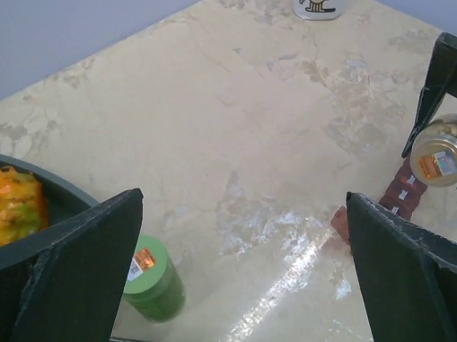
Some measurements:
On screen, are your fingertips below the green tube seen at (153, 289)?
no
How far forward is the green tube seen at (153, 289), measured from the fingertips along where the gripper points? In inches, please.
0.8
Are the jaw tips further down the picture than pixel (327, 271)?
no
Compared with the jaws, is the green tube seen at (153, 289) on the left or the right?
left
